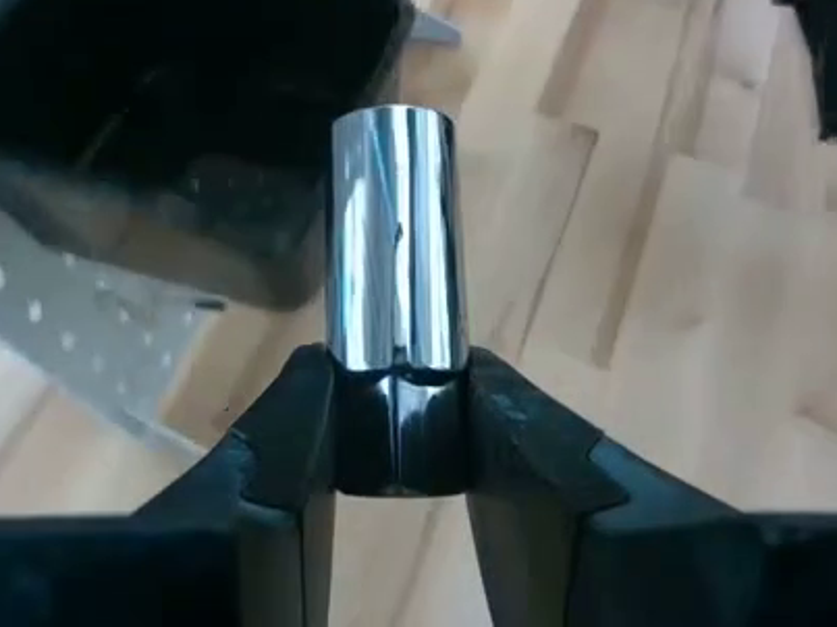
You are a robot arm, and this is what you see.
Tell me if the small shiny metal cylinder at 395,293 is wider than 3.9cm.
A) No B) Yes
A) No

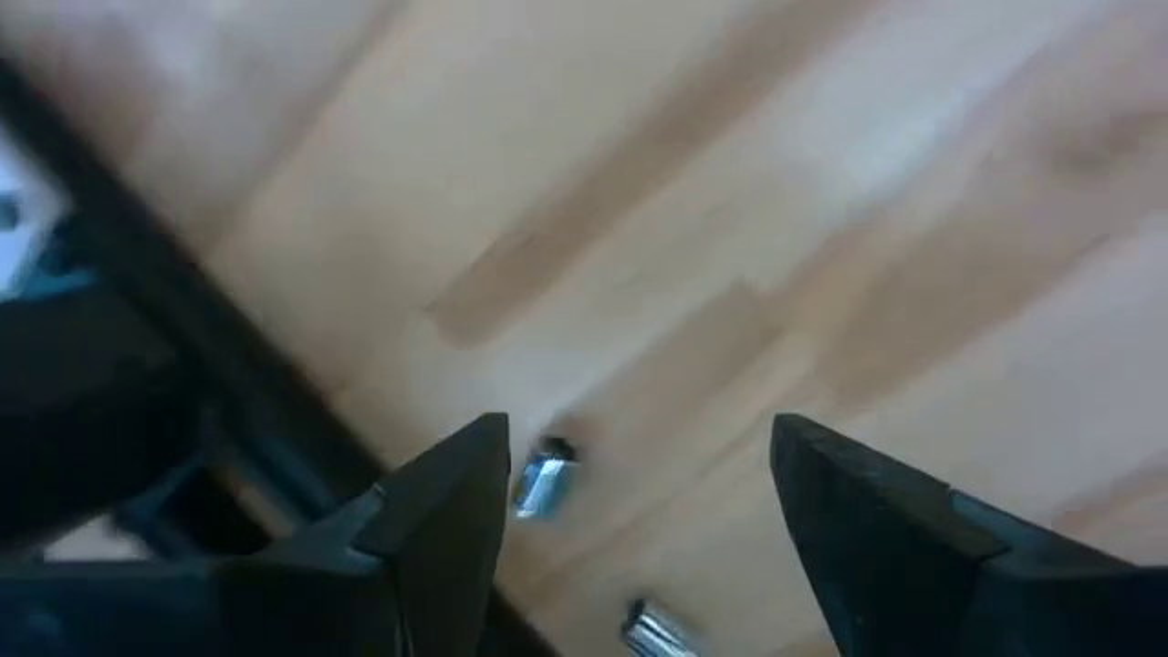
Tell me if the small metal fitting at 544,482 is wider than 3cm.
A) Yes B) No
B) No

